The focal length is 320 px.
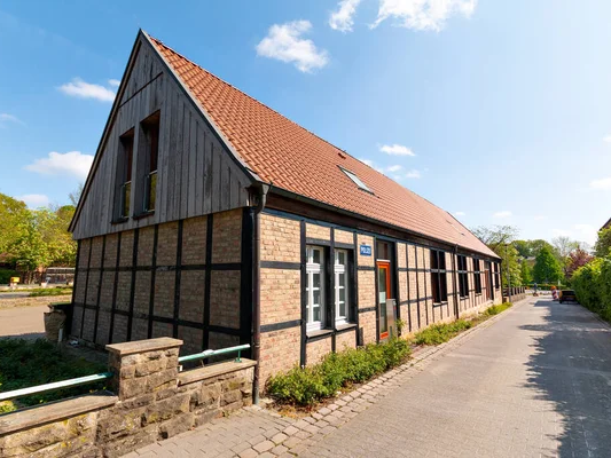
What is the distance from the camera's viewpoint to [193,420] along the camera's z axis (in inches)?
150

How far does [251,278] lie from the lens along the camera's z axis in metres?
4.77

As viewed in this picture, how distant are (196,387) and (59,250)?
40970mm

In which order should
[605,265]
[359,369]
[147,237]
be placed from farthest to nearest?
[605,265]
[147,237]
[359,369]

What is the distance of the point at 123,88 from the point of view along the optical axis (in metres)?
8.71

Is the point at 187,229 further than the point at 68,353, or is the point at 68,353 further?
the point at 68,353

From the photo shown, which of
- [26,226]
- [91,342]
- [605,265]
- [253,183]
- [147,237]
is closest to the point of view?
[253,183]

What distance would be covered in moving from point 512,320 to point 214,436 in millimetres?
16300

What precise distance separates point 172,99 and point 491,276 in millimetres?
22385

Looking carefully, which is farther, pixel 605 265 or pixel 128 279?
pixel 605 265

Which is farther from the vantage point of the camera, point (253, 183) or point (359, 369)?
point (359, 369)

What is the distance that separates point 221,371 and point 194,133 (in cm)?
426

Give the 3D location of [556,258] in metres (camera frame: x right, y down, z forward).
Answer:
(54.11, 6.28, 70.23)

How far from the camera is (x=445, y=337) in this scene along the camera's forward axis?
9627 mm

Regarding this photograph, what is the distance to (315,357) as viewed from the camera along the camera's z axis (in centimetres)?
583

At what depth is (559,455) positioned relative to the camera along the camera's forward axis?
342cm

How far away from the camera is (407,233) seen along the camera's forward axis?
992cm

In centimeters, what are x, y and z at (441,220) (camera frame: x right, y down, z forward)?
(761, -49, 1808)

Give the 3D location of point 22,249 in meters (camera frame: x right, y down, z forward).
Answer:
(-28.59, 2.01, 31.93)

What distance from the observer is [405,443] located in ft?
12.1

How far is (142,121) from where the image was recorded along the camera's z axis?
25.6ft

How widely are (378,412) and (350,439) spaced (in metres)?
0.92

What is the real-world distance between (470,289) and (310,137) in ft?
37.6
